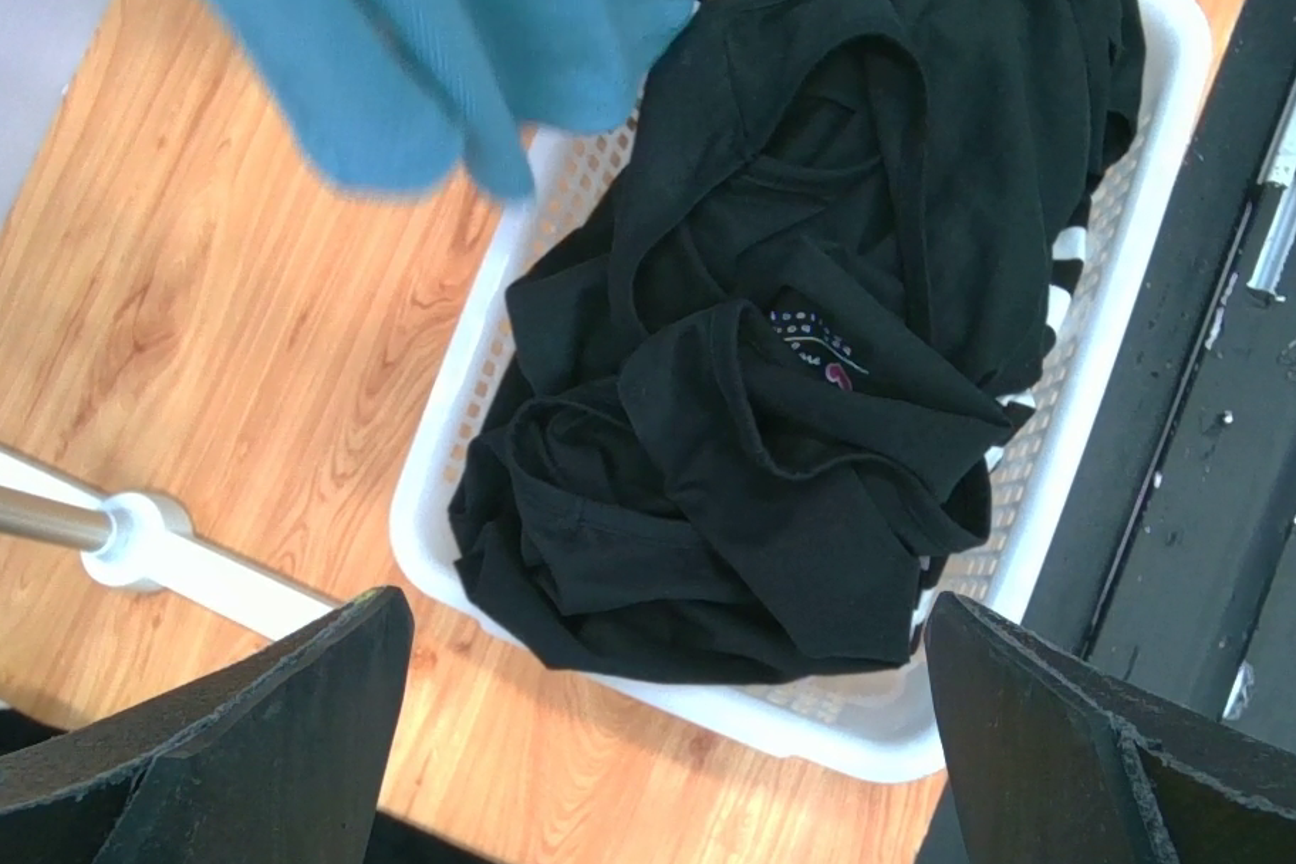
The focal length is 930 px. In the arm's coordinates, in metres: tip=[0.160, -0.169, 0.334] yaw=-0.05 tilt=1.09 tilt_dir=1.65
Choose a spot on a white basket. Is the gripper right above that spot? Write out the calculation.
White basket: at (851, 722)
Going straight down, the gripper lands at: (809, 656)
Gap right in the picture: about 0.014 m
Gap up in the picture: about -0.025 m
Picture right, in the arm's axes = (cos(yaw), sin(yaw)) = (cos(-0.05), sin(-0.05)) = (0.999, -0.050)
Picture up, in the arm's axes = (-sin(yaw), cos(yaw)) = (0.050, 0.999)
Move = gap right * picture right + gap up * picture up = 0.014 * (0.999, -0.050) + (-0.025) * (0.050, 0.999) = (0.013, -0.026) m
Goal = tip + move = (0.160, -0.169) + (0.013, -0.026) = (0.173, -0.195) m
Length of the move = sqrt(0.013^2 + (-0.026)^2) = 0.029 m
Lined up (within 0.02 m)? 0.029 >= 0.02, so no
